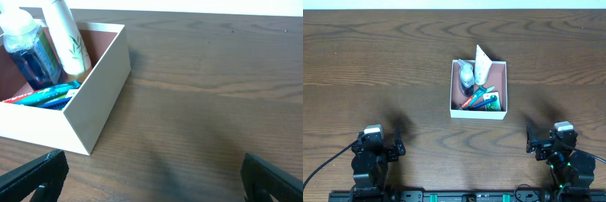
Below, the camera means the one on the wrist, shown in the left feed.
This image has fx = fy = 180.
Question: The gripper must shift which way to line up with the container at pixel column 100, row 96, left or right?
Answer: Left.

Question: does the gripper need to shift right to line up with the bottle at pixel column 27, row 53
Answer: No.

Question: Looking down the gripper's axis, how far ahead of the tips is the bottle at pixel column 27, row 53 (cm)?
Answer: 19.0 centimeters.

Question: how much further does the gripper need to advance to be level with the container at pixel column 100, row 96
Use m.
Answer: 0.155 meters.

